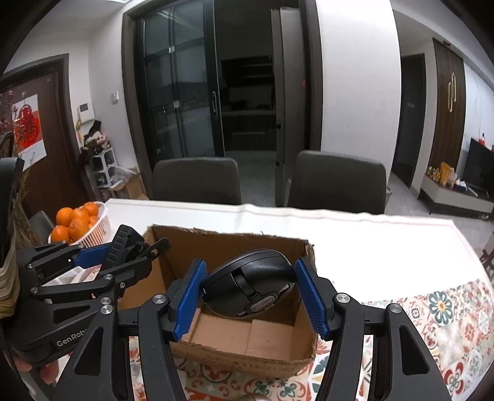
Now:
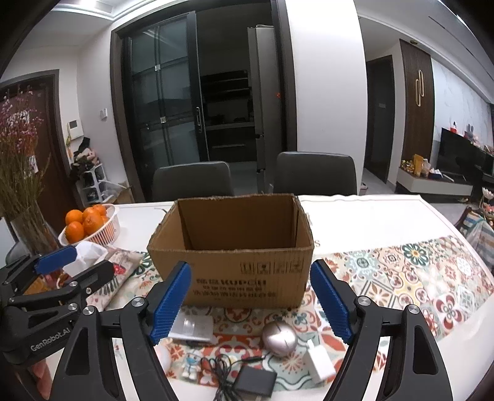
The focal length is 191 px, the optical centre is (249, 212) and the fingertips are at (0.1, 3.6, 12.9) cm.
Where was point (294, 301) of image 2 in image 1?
[284, 375]
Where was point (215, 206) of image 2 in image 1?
[199, 241]
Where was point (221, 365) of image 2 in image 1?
out of view
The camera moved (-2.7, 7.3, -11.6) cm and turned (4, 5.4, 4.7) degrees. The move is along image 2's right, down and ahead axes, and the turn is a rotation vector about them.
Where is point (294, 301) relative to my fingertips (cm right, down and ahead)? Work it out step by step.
In image 1: (284, 375)
Lens distortion: too large to triangulate
Depth ≈ 28.1 cm
Right of the camera ≈ 7.3 cm
Down from the camera ≈ 14.4 cm
From the fingertips = (right, down, depth) - fingertips = (7.3, 14.4, 28.1) - (0.1, 3.6, 12.9) = (7.2, 10.8, 15.2) cm
Is that point where the fingertips would close? no
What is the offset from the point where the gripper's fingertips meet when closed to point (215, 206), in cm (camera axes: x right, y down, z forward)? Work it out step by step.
In image 1: (199, 241)
Lens distortion: small
With the camera's turn undone = (199, 241) rotated by (-4, -5.4, -4.7) degrees = (182, 261)
Parallax in y = 261 - 206 = 55 px
Pixels from centre = 261 - 212 = 49 px
Depth = (focal length * move down - pixels from centre * move ahead) / parallax = (191 * 7.3 - 49 * (-11.6)) / 55 = (1394.3 - (-568.4)) / 55 = 1962.7 / 55 = 35.7 cm
Right of the camera = (x - centre x) * depth / focal length = (215 - 249) * 35.7 / 191 = -6.4 cm
Down from the camera = (y - centre y) * depth / focal length = (206 - 212) * 35.7 / 191 = -1.1 cm
From the fingertips = (right, down, depth) - fingertips = (-6.4, -1.1, 35.7) - (0.1, 3.6, 12.9) = (-6.5, -4.7, 22.8) cm
Is that point where the fingertips would close? no
